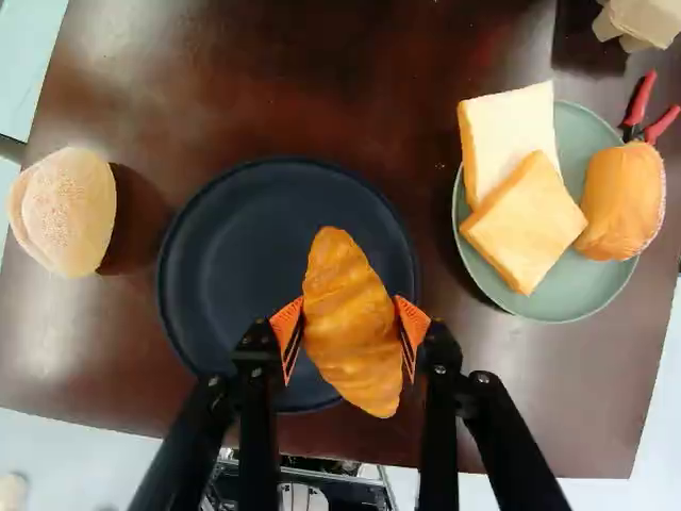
At which pixel can you see the table, and how far away, in centimeters? (351,96), 27.4 centimeters
Find the empty dark blue plate and give the pixel. (229,267)
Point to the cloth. I'd need a view that shows the cloth, and this one doesn't.
How far away does the bun at pixel (623,203) sit from the point where this was shot? 26.2 centimeters
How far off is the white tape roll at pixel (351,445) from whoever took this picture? I can't spot any white tape roll.
